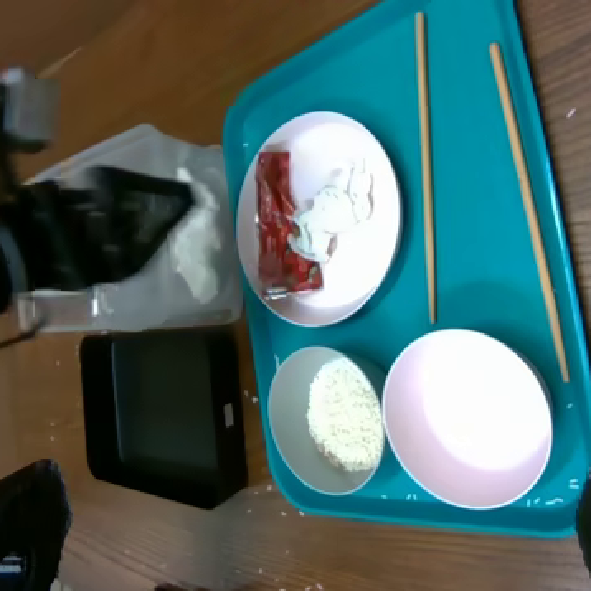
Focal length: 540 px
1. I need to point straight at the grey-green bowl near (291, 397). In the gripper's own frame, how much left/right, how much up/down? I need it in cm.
In gripper coordinates, pointing the fingers straight at the grey-green bowl near (291, 397) calls for a shift of 2.9 cm to the left and 21.6 cm down.
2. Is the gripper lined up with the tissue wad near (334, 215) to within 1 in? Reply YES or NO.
NO.
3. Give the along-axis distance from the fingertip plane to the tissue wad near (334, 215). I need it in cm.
Approximately 38.7 cm.
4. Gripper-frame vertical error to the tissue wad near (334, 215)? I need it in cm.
In the end effector's frame, the vertical correction needed to align with the tissue wad near (334, 215) is 6.1 cm down.
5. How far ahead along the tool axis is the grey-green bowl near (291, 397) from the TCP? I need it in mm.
That'd be 333 mm.
